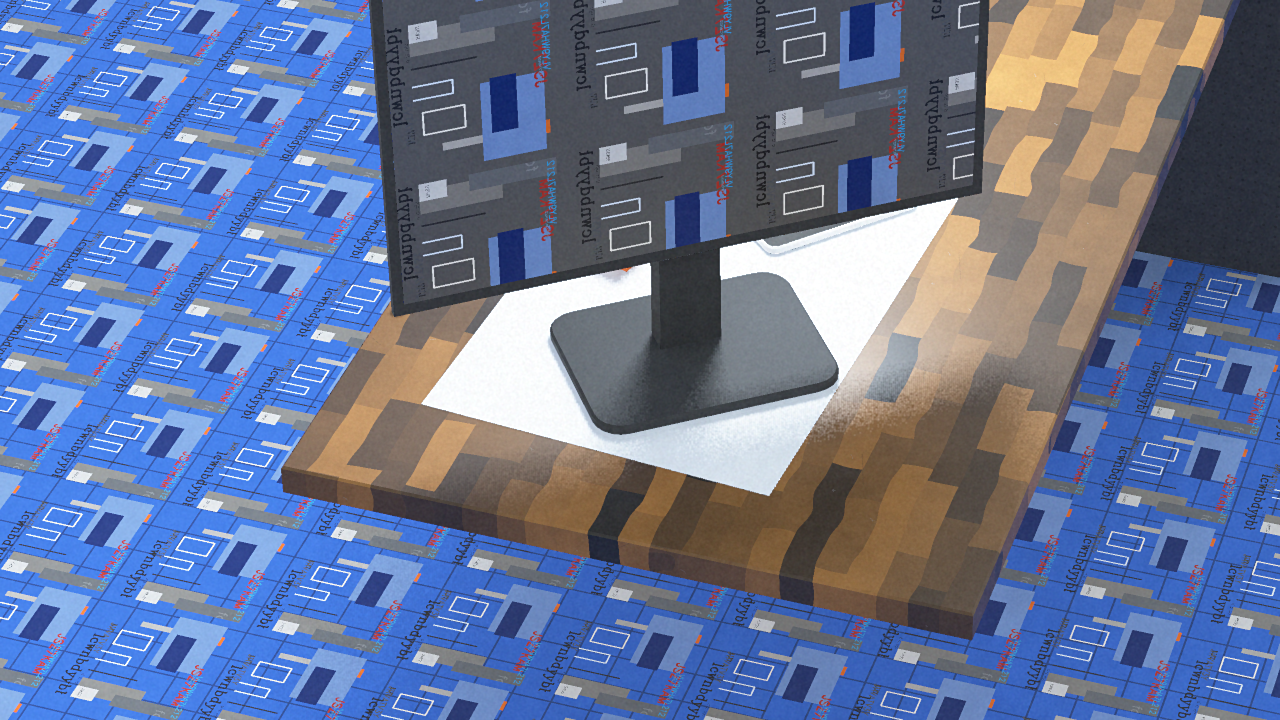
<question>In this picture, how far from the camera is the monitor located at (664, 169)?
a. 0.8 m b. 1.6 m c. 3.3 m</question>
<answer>c.</answer>
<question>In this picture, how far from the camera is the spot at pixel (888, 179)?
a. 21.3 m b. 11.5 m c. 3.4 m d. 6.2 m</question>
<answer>c.</answer>
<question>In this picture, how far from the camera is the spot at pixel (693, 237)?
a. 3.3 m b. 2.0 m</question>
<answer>a.</answer>
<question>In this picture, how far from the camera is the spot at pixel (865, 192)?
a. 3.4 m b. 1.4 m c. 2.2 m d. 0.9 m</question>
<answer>a.</answer>
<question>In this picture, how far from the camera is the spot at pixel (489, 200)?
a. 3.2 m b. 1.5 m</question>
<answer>a.</answer>
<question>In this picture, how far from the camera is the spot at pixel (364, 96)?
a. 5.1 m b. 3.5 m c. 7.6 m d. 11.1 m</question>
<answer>a.</answer>
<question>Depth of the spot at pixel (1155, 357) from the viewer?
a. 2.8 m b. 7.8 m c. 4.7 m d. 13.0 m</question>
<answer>c.</answer>
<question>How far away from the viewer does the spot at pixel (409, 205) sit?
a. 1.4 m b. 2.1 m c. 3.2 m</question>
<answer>c.</answer>
